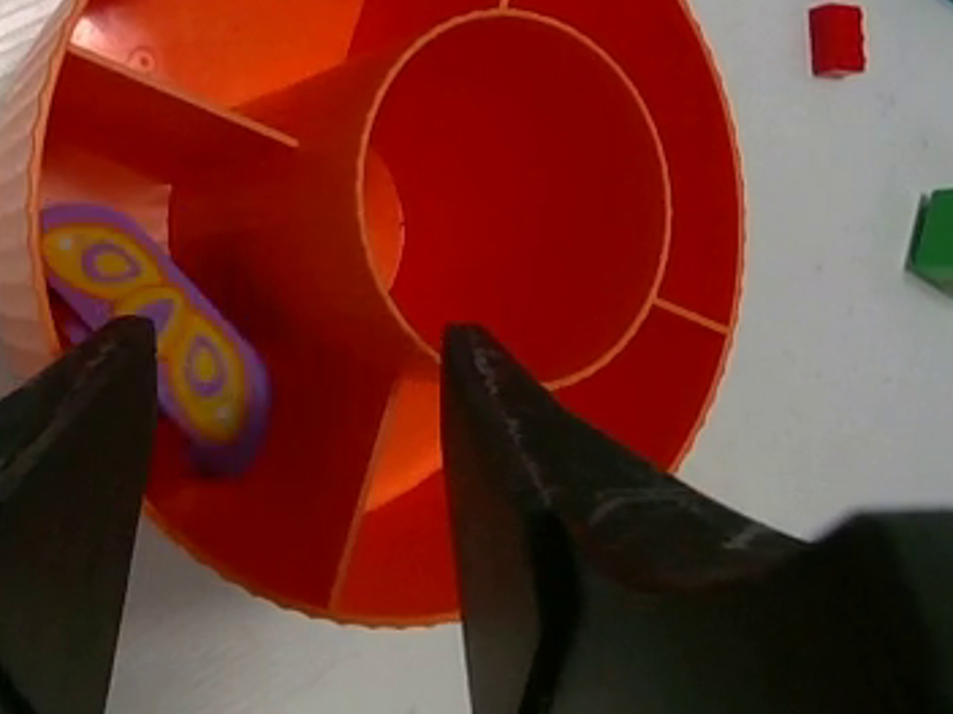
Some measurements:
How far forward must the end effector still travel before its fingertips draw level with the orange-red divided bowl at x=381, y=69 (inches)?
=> 1.6 inches
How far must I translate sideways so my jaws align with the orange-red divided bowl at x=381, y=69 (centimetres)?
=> 1.3 centimetres right
